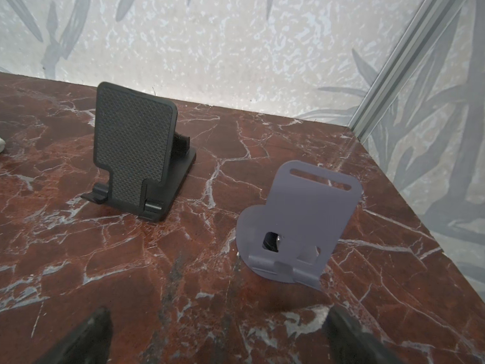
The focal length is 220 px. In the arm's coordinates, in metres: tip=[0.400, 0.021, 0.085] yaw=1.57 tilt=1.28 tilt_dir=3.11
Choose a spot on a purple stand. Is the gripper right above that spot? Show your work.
Purple stand: at (302, 222)
Where the gripper would land: (199, 359)
Offset right in the picture ~ 0.068 m
Offset up in the picture ~ 0.068 m
Picture right, in the arm's axes = (cos(yaw), sin(yaw)) = (cos(1.57), sin(1.57)) = (0.001, 1.000)
Picture up, in the arm's axes = (-sin(yaw), cos(yaw)) = (-1.000, 0.001)
Move = offset right * picture right + offset up * picture up = 0.068 * (0.001, 1.000) + 0.068 * (-1.000, 0.001) = (-0.068, 0.068) m
Goal = tip + move = (0.400, 0.021) + (-0.068, 0.068) = (0.332, 0.089) m
Distance to move = sqrt((-0.068)**2 + 0.068**2) = 0.096 m
Lined up (within 0.02 m)? 0.096 >= 0.02, so no
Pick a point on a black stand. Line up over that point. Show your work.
Black stand: at (136, 156)
Where the gripper would land: (199, 359)
Offset right in the picture ~ -0.066 m
Offset up in the picture ~ 0.122 m
Picture right, in the arm's axes = (cos(yaw), sin(yaw)) = (cos(1.57), sin(1.57)) = (0.001, 1.000)
Picture up, in the arm's axes = (-sin(yaw), cos(yaw)) = (-1.000, 0.001)
Move = offset right * picture right + offset up * picture up = -0.066 * (0.001, 1.000) + 0.122 * (-1.000, 0.001) = (-0.122, -0.066) m
Goal = tip + move = (0.400, 0.021) + (-0.122, -0.066) = (0.278, -0.045) m
Distance to move = sqrt((-0.122)**2 + (-0.066)**2) = 0.139 m
Lined up to begin with (within 0.02 m)? 0.139 >= 0.02, so no
